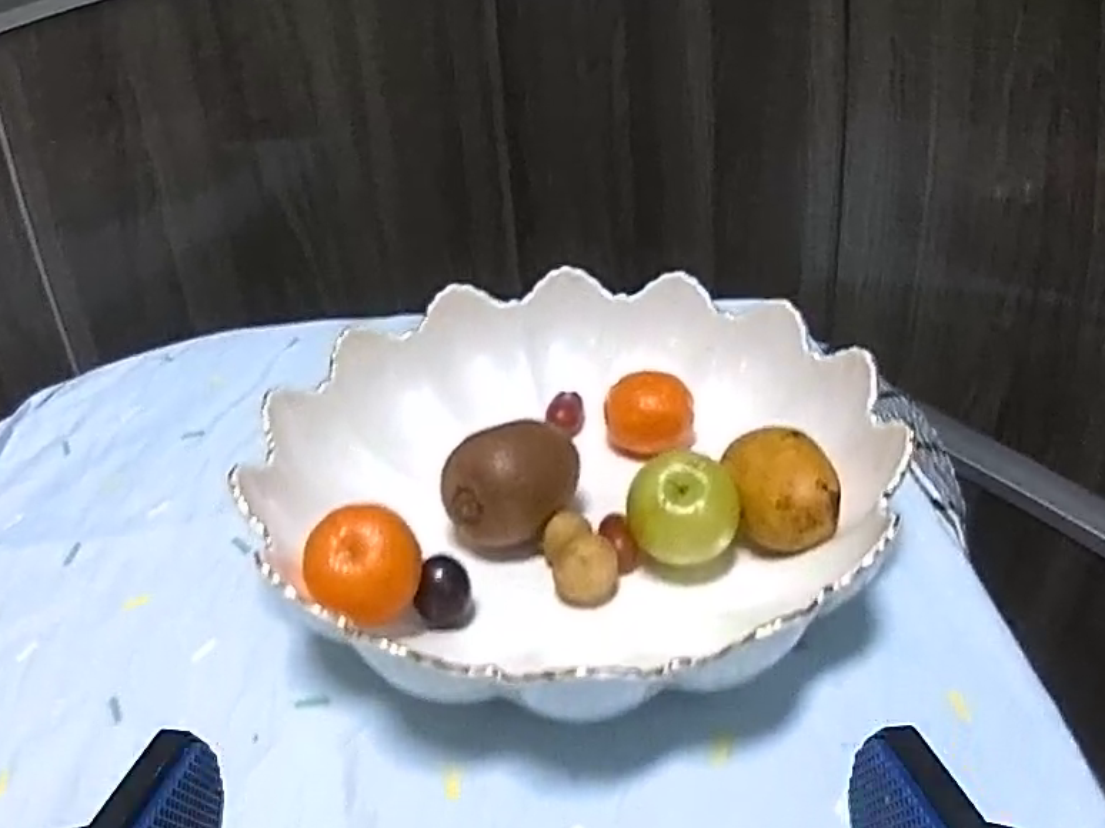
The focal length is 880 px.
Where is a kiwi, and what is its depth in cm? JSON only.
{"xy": [507, 486], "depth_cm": 36.9}
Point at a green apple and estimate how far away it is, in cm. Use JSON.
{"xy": [683, 508], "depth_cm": 35.2}
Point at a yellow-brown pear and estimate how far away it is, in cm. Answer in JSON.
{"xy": [785, 491], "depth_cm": 35.3}
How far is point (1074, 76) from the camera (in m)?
0.362
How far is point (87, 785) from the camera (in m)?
0.309
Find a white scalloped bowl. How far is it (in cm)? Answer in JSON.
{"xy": [837, 394], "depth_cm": 39.3}
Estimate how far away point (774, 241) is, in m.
0.600
